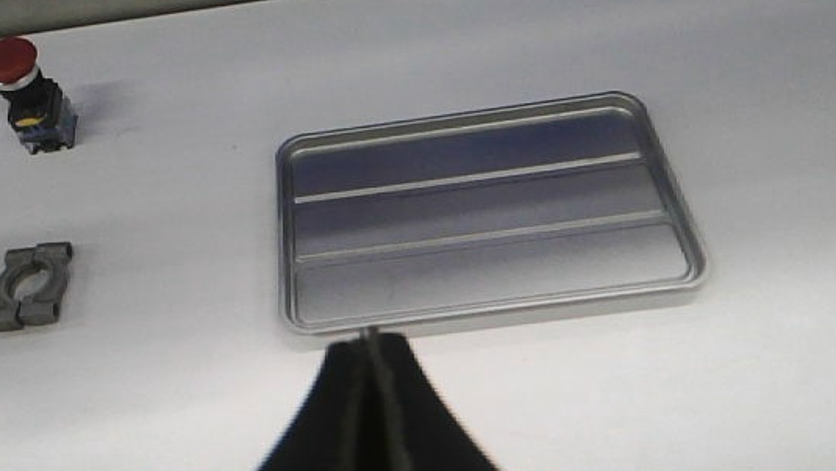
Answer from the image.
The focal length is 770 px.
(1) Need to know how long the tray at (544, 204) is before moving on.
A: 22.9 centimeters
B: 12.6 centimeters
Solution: A
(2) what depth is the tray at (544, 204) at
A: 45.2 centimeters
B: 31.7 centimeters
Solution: A
